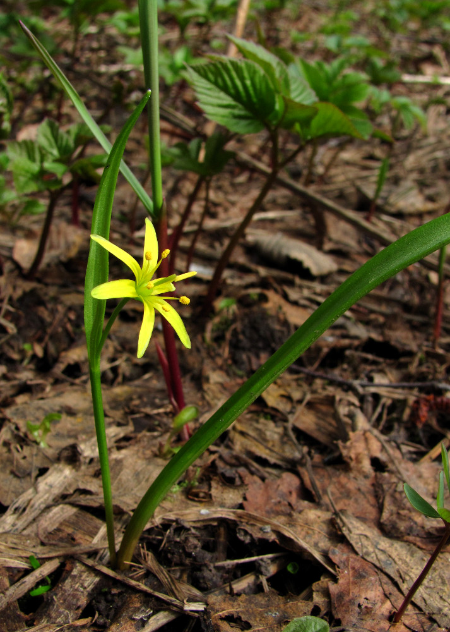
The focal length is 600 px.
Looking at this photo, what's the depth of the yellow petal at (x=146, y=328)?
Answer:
approx. 112 mm
